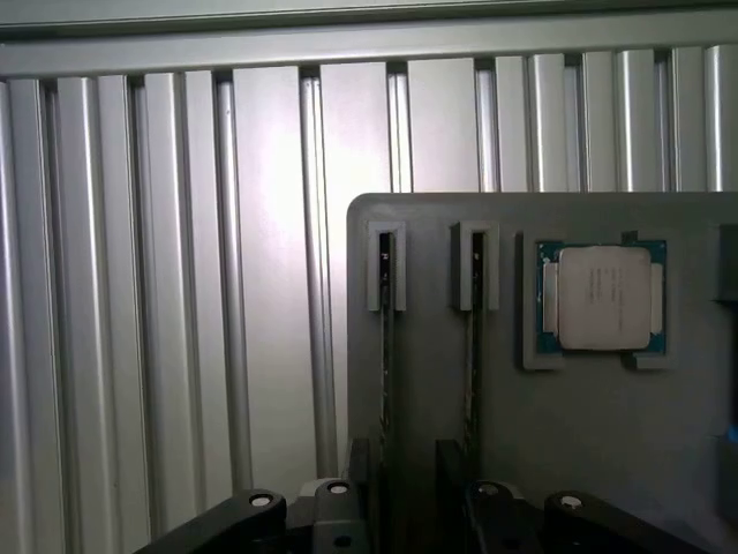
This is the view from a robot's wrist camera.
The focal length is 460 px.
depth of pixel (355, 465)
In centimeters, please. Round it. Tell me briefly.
The distance between the lens and pixel (355, 465) is 12 centimeters.
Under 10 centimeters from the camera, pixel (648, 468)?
No
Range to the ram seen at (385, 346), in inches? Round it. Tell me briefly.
From where the picture was taken, the ram seen at (385, 346) is about 8 inches away.
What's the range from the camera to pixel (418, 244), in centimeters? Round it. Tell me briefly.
The camera is separated from pixel (418, 244) by 20 centimeters.
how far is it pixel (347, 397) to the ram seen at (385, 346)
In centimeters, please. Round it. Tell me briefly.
A straight line from pixel (347, 397) to the ram seen at (385, 346) would be 3 centimeters long.
